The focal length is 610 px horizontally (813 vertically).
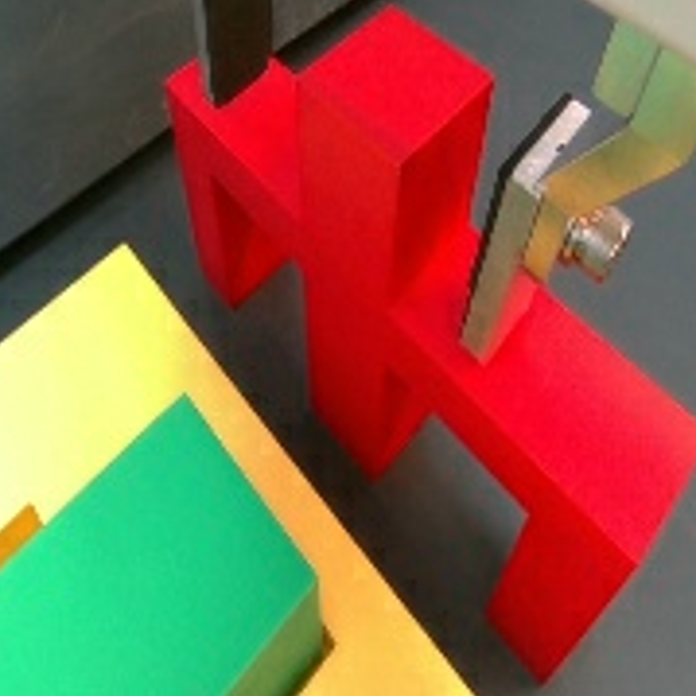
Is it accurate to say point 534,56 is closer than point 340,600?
No

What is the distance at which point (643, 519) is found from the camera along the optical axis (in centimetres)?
12.1

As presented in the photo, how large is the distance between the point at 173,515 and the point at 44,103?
0.180 meters

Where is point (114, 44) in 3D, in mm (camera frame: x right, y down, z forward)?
(-97, -94, 241)

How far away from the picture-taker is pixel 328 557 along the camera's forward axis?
0.128m

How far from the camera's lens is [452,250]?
15.1 centimetres

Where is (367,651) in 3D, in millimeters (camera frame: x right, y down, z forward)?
(4, 44, 121)

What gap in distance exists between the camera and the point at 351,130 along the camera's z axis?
121mm

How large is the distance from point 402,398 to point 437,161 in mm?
66

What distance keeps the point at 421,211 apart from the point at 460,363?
0.087 ft

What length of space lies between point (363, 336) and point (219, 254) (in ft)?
0.244

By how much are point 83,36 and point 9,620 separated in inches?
7.75

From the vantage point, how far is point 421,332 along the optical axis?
0.460ft

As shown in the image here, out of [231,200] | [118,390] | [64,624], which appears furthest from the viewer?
[231,200]

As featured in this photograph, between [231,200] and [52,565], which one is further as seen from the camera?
[231,200]

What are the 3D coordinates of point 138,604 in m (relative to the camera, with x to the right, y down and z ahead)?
(-0.033, 0.030, 0.096)

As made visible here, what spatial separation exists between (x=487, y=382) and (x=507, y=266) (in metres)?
0.021

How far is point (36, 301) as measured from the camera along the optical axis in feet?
0.738

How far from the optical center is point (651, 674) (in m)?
0.173

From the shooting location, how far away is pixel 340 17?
1.027 ft

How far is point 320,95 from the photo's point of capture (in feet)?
0.408

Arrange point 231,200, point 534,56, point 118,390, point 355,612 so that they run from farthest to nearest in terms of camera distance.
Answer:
1. point 534,56
2. point 231,200
3. point 118,390
4. point 355,612

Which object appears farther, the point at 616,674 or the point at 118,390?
the point at 616,674
